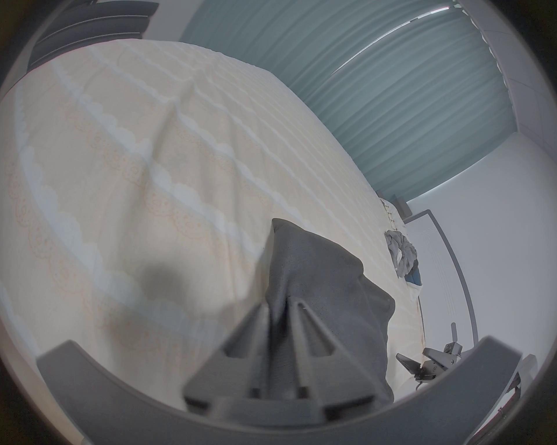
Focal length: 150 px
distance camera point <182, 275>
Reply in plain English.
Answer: I'd estimate 3.2 inches.
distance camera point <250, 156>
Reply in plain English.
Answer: I'd estimate 7.1 inches.
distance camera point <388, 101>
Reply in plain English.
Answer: I'd estimate 37.1 inches.
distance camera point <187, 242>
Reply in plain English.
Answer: I'd estimate 3.6 inches.
